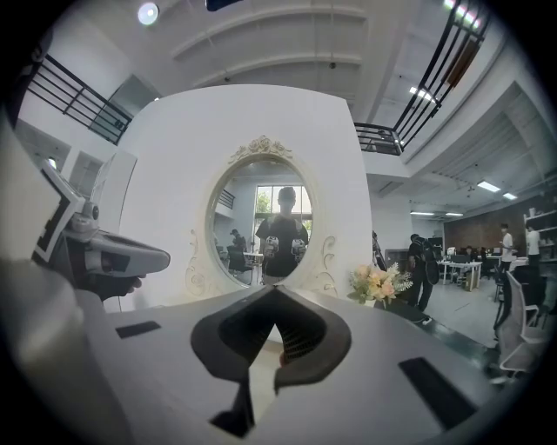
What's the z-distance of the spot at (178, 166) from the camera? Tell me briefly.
The spot at (178, 166) lies at roughly 60.7 cm from the camera.
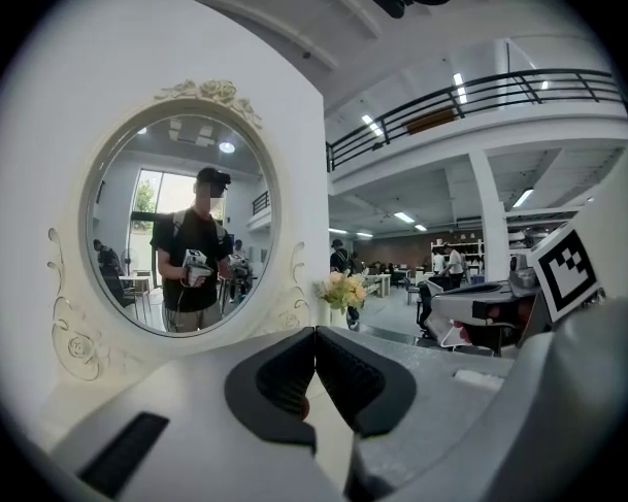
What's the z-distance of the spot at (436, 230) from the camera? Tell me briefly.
The spot at (436, 230) lies at roughly 485.1 cm from the camera.
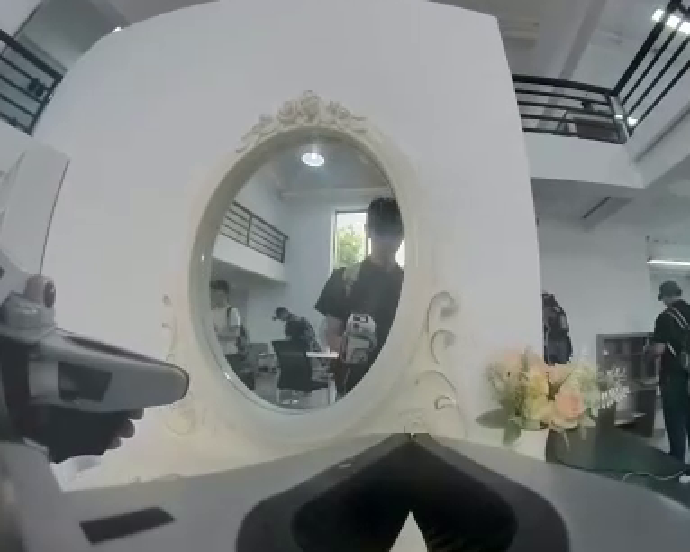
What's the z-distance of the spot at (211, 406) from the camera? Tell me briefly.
The spot at (211, 406) lies at roughly 52.0 cm from the camera.
